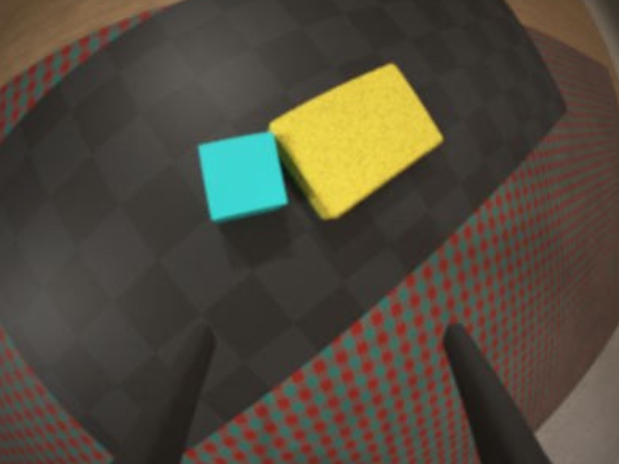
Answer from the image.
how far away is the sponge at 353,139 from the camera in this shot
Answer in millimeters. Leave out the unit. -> 171
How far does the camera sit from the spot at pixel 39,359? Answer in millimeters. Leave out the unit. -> 141
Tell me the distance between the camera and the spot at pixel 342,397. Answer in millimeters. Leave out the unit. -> 200
